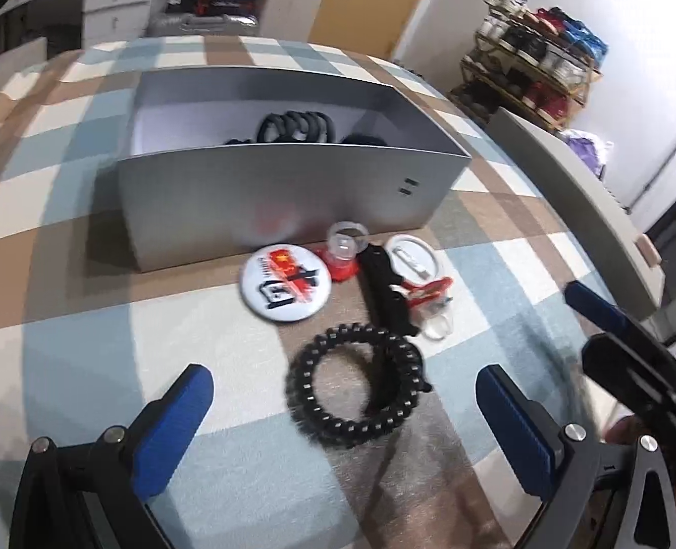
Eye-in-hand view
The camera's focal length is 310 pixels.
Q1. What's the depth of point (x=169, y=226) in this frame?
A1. Approx. 4.4 inches.

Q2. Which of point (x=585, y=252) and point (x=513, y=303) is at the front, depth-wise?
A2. Point (x=513, y=303).

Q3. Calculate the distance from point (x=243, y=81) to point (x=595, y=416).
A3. Approx. 13.8 inches.

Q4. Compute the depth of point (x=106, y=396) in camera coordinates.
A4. Approx. 3.6 inches.

